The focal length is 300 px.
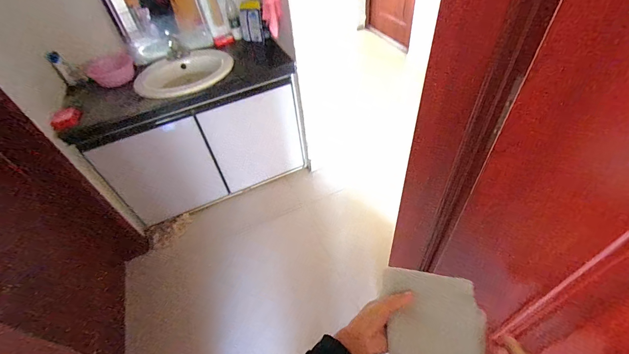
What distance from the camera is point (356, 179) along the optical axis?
210.0cm

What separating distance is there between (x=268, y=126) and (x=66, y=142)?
97.9 centimetres

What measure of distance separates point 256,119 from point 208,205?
2.090ft

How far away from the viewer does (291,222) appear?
2.124m

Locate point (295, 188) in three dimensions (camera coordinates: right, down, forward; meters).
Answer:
(-0.129, 0.079, 2.090)

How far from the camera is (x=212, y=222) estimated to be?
1960mm

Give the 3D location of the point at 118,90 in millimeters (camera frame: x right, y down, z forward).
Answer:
(-972, -429, 1489)

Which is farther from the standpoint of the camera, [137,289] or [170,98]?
[137,289]

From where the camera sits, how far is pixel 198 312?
1.922 metres

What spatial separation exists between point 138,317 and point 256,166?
113.1 cm

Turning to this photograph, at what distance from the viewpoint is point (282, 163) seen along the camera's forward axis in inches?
78.48

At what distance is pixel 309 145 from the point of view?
6.261 ft

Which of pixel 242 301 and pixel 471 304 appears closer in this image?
pixel 471 304

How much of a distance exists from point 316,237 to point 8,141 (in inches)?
69.54

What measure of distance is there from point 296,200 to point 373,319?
66.03 inches

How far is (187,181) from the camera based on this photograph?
1.793 metres

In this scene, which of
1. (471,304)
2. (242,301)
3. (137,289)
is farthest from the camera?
(242,301)

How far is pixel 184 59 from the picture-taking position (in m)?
1.569

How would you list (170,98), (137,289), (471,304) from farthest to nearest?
1. (137,289)
2. (170,98)
3. (471,304)

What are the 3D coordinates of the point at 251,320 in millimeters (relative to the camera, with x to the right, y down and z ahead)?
(-420, 959, 2004)

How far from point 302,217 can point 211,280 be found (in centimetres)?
72.4

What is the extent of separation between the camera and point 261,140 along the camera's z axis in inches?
74.17

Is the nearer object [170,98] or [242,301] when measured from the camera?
[170,98]
